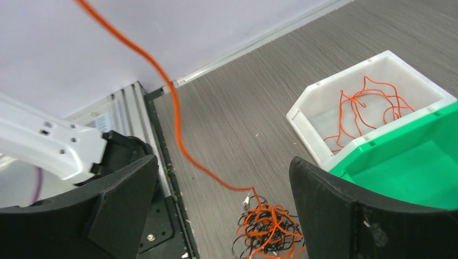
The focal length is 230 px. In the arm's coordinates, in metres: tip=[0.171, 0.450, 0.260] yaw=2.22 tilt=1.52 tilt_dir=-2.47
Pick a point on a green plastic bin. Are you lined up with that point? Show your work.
Green plastic bin: pixel (403, 165)
Going straight down, the gripper lands at: (264, 240)
Gap right in the image ≈ 0.211 m
Gap up in the image ≈ 0.087 m
Image right, in the arm's axes = (cos(yaw), sin(yaw)) = (cos(2.22), sin(2.22)) = (-0.605, 0.797)
Image up, in the arm's axes = (-sin(yaw), cos(yaw)) = (-0.797, -0.605)
Move = gap right · image right + gap up · image up = 0.211 · (-0.605, 0.797) + 0.087 · (-0.797, -0.605) = (-0.197, 0.116) m
New position = tip + move = (0.171, 0.450) + (-0.197, 0.116) = (-0.026, 0.566) m
Distance to move = √((-0.197)² + 0.116²) = 0.229 m
Lined up (within 0.02 m)? 0.229 ≥ 0.02, so no
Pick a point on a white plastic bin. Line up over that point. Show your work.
White plastic bin: pixel (312, 115)
Going straight down, the gripper lands at: (264, 240)
Gap right in the image ≈ 0.105 m
Gap up in the image ≈ 0.195 m
Image right, in the arm's axes = (cos(yaw), sin(yaw)) = (cos(2.22), sin(2.22)) = (-0.605, 0.797)
Image up, in the arm's axes = (-sin(yaw), cos(yaw)) = (-0.797, -0.605)
Move = gap right · image right + gap up · image up = 0.105 · (-0.605, 0.797) + 0.195 · (-0.797, -0.605) = (-0.219, -0.034) m
New position = tip + move = (0.171, 0.450) + (-0.219, -0.034) = (-0.048, 0.416) m
Distance to move = √((-0.219)² + (-0.034)²) = 0.222 m
Lined up to begin with (within 0.02 m)? 0.222 ≥ 0.02, so no
